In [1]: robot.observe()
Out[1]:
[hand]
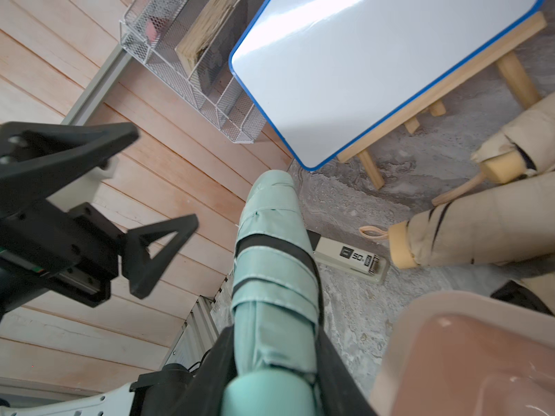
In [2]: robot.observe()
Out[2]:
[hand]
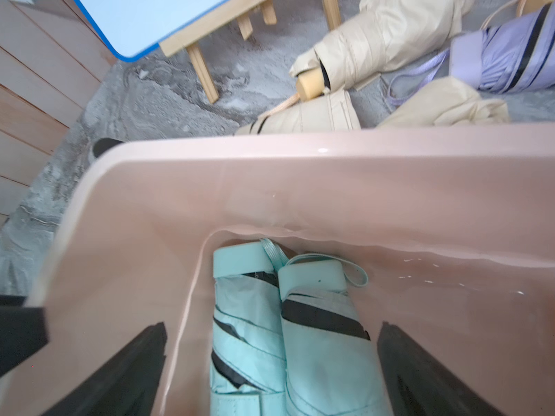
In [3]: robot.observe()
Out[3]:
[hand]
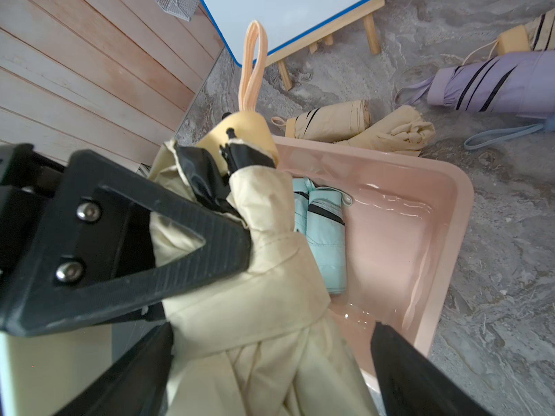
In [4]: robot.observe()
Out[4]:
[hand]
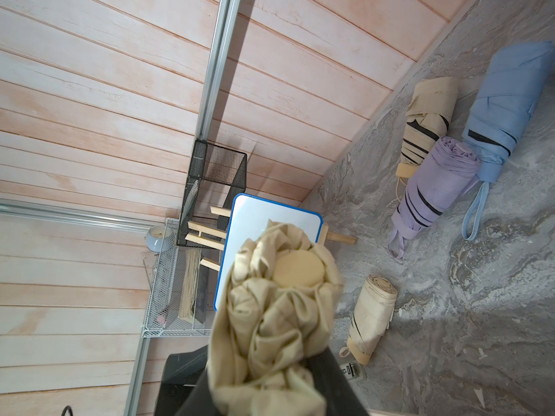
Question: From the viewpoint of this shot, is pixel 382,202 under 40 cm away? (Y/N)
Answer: N

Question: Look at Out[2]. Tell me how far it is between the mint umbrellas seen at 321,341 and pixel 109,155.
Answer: approximately 16.4 cm

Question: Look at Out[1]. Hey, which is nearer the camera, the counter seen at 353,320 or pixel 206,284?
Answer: the counter seen at 353,320

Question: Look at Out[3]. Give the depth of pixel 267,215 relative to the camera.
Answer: approximately 8.6 cm

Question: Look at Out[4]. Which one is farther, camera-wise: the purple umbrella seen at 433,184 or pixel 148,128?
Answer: pixel 148,128

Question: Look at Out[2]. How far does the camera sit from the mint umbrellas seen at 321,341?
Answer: approximately 15.3 cm

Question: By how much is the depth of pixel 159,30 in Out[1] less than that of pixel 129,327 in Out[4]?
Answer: 30.6 cm

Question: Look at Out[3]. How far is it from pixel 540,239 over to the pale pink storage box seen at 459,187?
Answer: approximately 17.4 cm

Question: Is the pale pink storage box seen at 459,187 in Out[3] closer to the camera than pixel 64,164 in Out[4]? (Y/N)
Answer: Y

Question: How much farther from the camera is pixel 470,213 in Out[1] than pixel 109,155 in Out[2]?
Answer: 11.3 cm

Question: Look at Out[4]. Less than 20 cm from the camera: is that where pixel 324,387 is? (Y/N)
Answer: Y

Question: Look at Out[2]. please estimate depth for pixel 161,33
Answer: approximately 26.7 cm

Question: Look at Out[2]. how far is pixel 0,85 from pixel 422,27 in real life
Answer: approximately 64.4 cm

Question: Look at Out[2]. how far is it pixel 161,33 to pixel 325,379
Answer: approximately 35.5 cm

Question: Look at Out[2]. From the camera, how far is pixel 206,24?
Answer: approximately 25.5 cm

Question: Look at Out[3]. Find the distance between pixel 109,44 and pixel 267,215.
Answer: approximately 73.1 cm

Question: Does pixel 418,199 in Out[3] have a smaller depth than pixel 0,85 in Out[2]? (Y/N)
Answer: Y

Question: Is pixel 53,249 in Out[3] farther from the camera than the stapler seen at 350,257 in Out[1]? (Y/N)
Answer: N

